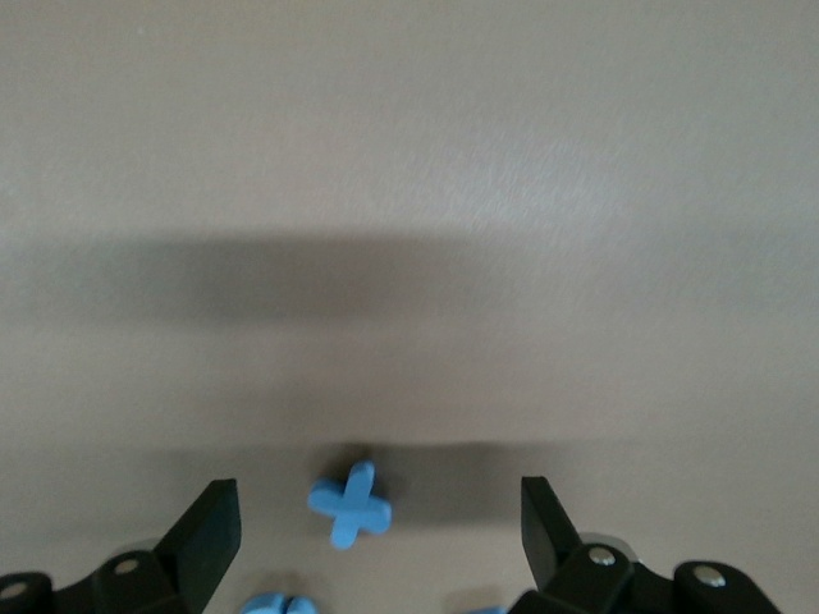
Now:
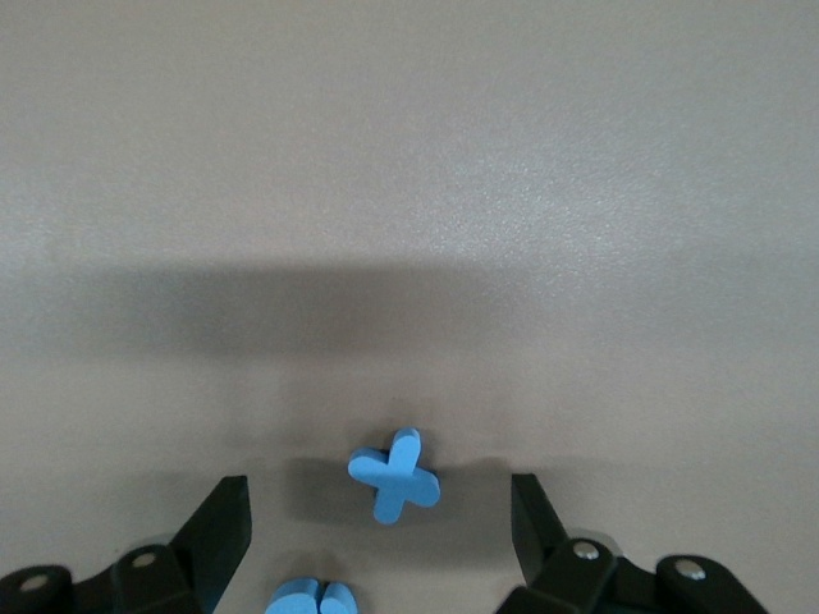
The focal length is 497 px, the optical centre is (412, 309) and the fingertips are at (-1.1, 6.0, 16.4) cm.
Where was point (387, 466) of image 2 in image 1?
[342, 499]
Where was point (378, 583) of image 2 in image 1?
[338, 597]
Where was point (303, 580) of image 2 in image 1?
[270, 595]
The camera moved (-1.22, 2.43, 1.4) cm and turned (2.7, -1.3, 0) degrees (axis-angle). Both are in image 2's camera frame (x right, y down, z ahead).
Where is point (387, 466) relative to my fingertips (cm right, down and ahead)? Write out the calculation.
Match in image 1: (342, 499)
Lens distortion: small
Corrected for the turn = (342, 499) rotated by (-2.7, 1.3, 0) degrees = (352, 526)
Parallax in y = 526 - 466 = 60 px
Pixels from centre = 526 - 309 = 217 px
Depth = (focal length * move down - pixels from centre * move ahead) / parallax = (497 * 2.43 - 217 * 1.4) / 60 = (1207.71 - 303.8) / 60 = 903.91 / 60 = 15.1 cm
Right of the camera = (x - centre x) * depth / focal length = (387 - 412) * 15.1 / 497 = -0.8 cm
Down from the camera = (y - centre y) * depth / focal length = (466 - 309) * 15.1 / 497 = 4.8 cm
Offset = (right, down, depth) - fingertips = (-0.8, 4.8, 15.1) - (-1.1, 6.0, 16.4) = (0.3, -1.2, -1.3) cm
Between the fingers? maybe
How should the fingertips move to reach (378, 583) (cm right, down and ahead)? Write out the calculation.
Match in image 1: (338, 597)
Lens distortion: small
Corrected for the turn = (338, 597) rotated by (-2.7, 1.3, 0) degrees = (348, 628)
Parallax in y = 628 - 583 = 45 px
Pixels from centre = 628 - 309 = 319 px
Depth = (focal length * move down - pixels from centre * move ahead) / parallax = (497 * 2.43 - 319 * 1.4) / 45 = (1207.71 - 446.6) / 45 = 761.11 / 45 = 16.9 cm
Right of the camera = (x - centre x) * depth / focal length = (378 - 412) * 16.9 / 497 = -1.2 cm
Down from the camera = (y - centre y) * depth / focal length = (583 - 309) * 16.9 / 497 = 9.3 cm
Offset = (right, down, depth) - fingertips = (-1.2, 9.3, 16.9) - (-1.1, 6.0, 16.4) = (-0.1, 3.3, 0.5) cm
Between the fingers? no
